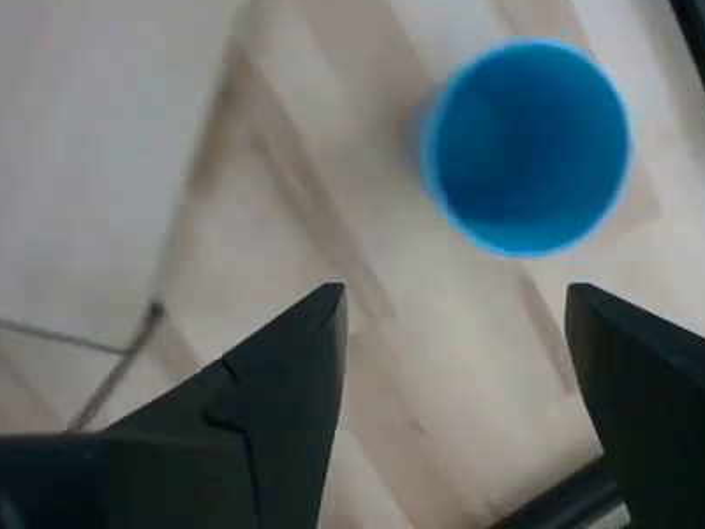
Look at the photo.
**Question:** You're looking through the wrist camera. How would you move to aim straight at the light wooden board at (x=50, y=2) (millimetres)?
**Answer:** Left 153 millimeters, up 54 millimeters

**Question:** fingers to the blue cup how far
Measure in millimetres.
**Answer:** 196 millimeters

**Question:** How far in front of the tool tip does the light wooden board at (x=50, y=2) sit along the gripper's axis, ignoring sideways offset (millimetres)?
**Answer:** 137 millimeters

